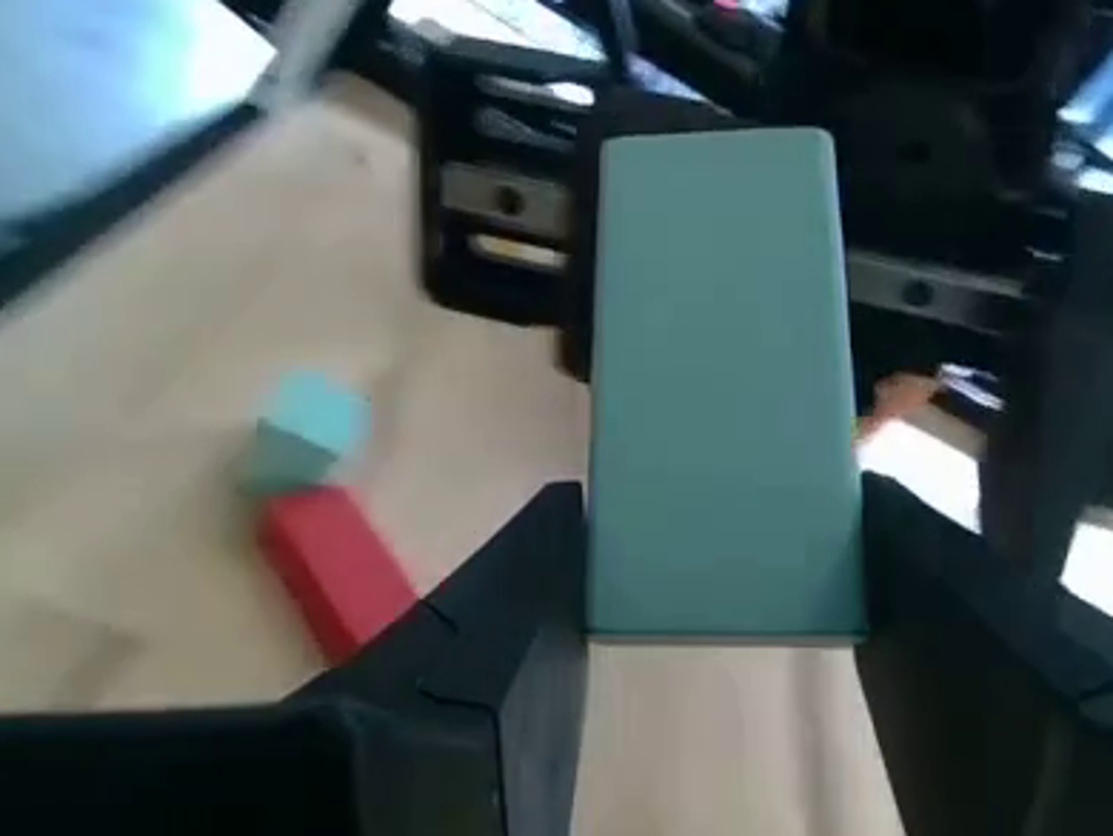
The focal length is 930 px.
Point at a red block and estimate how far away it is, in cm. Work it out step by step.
Location: (341, 572)
Opposite edges: (290, 593), (378, 534)
Size in the image = √((378 - 290)² + (593 - 534)²) = 106 px
Real size ≈ 3.1 cm
Depth = focal length · real size / size in the image = 930 · 3.1 / 106 = 27.2 cm
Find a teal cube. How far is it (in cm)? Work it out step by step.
Location: (315, 420)
Opposite edges: (278, 492), (335, 384)
Size in the image = √((335 - 278)² + (492 - 384)²) = 122 px
Real size ≈ 3.9 cm
Depth = focal length · real size / size in the image = 930 · 3.9 / 122 = 29.7 cm
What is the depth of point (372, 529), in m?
0.297
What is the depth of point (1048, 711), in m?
0.060
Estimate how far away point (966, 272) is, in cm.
17.2
